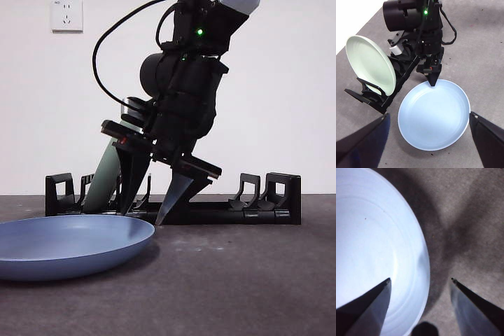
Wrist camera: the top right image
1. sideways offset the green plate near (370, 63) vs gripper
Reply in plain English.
Estimate: 18.0cm to the left.
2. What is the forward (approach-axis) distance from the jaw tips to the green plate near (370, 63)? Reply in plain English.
Around 37.1cm forward.
